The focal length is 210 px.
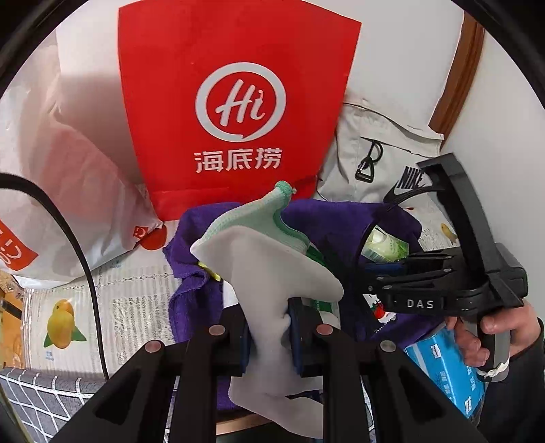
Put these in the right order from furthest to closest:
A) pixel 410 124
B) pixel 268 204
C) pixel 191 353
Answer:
pixel 410 124 → pixel 268 204 → pixel 191 353

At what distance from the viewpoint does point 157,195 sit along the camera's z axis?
0.227m

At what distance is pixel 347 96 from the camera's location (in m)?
0.231

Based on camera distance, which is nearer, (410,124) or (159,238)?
(159,238)

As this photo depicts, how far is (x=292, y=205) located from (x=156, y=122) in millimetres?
189

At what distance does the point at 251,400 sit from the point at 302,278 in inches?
2.91

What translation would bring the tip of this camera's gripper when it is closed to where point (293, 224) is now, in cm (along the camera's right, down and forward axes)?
(3.2, -5.1, 14.5)

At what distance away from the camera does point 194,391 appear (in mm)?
47

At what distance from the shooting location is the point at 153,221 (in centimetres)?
25.3

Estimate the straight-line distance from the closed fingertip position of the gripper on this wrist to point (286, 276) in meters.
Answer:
0.041

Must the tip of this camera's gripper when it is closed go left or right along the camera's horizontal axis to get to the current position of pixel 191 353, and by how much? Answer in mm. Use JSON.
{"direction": "left", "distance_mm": 28}

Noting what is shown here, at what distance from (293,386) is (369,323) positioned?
0.543 ft

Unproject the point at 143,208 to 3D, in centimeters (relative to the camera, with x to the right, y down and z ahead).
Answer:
(-17.2, -3.9, 24.9)

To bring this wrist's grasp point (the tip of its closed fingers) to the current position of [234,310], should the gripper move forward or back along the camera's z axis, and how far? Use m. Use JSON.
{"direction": "back", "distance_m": 0.035}

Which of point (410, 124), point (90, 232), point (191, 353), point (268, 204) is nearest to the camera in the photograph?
point (191, 353)

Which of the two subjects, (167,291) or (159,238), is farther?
(159,238)

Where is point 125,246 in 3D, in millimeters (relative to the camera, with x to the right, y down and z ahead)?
(-172, 11, 208)

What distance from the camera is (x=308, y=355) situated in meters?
0.070

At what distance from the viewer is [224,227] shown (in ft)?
0.341

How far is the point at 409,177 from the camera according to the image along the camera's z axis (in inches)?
11.67

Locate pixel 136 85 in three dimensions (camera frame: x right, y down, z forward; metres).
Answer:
(-0.115, -0.131, 0.118)

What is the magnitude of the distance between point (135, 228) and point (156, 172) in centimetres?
8.1

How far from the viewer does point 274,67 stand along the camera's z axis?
0.464 ft

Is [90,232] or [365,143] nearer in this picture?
[90,232]

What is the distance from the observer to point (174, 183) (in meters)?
0.219

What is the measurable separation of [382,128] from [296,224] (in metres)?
0.197

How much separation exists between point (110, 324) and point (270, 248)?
0.702 ft
